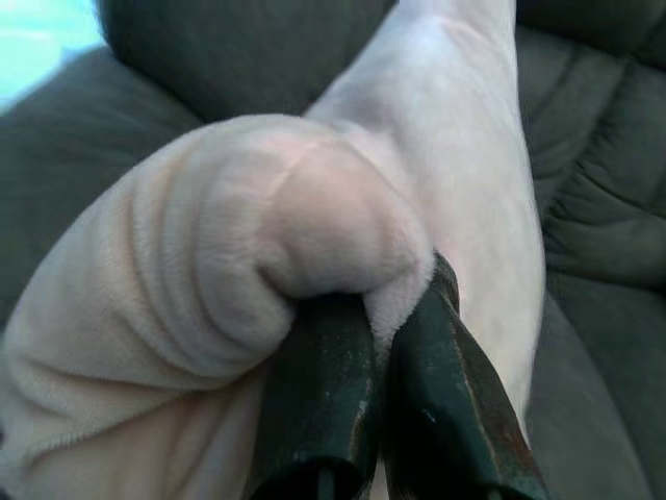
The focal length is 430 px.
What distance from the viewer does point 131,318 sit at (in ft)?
0.244

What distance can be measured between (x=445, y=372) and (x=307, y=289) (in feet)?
0.076

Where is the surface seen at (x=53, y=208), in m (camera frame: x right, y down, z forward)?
(-0.218, -0.029, 0.321)

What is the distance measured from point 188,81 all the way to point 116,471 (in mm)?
454

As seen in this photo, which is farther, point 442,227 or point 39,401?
point 442,227

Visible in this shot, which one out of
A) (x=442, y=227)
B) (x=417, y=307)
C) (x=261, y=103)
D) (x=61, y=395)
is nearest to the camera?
(x=417, y=307)

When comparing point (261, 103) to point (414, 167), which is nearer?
point (414, 167)

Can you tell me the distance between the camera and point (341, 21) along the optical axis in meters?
0.465

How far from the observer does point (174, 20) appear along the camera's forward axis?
1.429ft

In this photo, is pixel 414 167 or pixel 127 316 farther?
pixel 414 167

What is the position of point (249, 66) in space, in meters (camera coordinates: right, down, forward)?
(-0.098, -0.197, 0.459)

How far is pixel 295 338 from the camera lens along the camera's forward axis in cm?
6.2

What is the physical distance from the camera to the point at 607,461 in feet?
1.473

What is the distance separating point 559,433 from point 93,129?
571 mm

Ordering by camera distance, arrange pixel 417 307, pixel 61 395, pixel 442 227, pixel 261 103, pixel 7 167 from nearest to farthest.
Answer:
pixel 417 307, pixel 61 395, pixel 442 227, pixel 7 167, pixel 261 103

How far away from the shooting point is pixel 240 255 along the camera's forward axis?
0.205ft

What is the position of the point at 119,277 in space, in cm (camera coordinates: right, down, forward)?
(-3.9, 0.5, 7.4)

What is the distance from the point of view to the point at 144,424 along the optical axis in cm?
9.1

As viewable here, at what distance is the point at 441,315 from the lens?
64mm

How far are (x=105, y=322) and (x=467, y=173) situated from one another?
0.346 ft

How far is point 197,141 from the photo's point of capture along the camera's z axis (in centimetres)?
7.7

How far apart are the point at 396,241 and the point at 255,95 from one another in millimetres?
454

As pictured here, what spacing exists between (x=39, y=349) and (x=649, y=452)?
2.041ft
